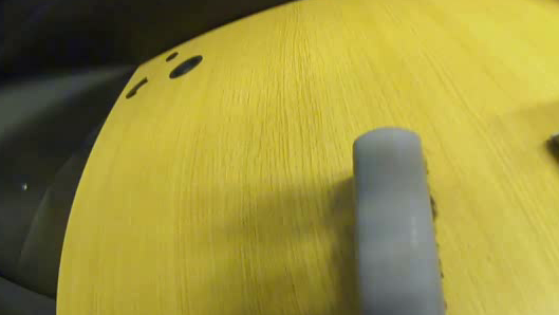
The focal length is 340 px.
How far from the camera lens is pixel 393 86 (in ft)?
0.843

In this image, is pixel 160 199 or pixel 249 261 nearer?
pixel 249 261

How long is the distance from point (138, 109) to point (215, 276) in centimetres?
31.0

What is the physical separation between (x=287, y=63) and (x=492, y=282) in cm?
29.0

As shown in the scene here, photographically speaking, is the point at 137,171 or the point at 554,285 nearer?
the point at 554,285

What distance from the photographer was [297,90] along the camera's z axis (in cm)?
29.8

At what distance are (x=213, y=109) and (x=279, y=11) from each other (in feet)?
0.764

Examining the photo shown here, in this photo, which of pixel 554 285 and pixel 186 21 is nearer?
pixel 554 285

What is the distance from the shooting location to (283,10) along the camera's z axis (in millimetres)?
460

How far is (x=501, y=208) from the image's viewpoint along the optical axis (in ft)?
0.515

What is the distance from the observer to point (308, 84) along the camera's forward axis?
29.9 cm

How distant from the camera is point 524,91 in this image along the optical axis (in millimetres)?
207

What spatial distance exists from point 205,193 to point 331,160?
0.102m

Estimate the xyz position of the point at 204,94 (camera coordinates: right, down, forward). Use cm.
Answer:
(-8.6, -8.0, 36.4)

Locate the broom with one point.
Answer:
(399, 276)

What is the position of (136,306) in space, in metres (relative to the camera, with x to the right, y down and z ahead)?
(-0.122, 0.115, 0.227)

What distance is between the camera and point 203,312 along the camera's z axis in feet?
0.644

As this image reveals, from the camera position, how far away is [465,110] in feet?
0.704

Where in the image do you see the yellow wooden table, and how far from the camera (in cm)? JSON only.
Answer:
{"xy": [241, 223], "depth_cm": 22.6}
